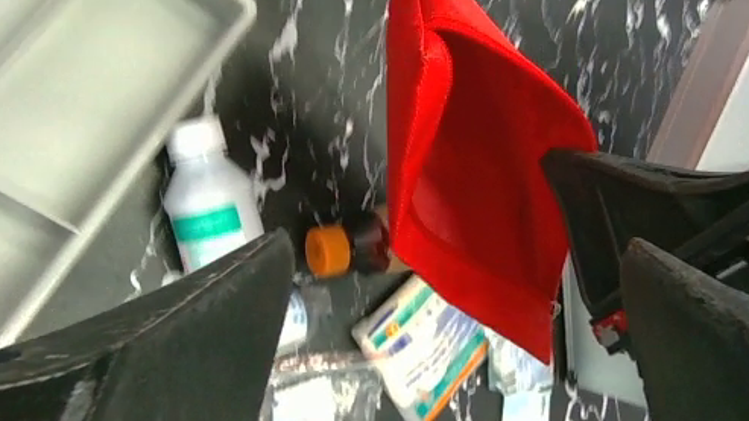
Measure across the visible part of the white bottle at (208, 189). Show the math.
Real size ≈ 4.3 cm
Edge pixels: (164, 203), (248, 177)
Size in the image = √((248 - 164)² + (203 - 177)²) = 88 px
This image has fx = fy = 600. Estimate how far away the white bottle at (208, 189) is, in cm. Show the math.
Depth = focal length · real size / size in the image = 600 · 4.3 / 88 = 29.3 cm
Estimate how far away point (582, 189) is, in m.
0.264
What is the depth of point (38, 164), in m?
0.285
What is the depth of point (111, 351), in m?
0.075
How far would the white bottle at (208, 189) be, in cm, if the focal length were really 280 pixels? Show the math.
Depth = focal length · real size / size in the image = 280 · 4.3 / 88 = 13.7 cm
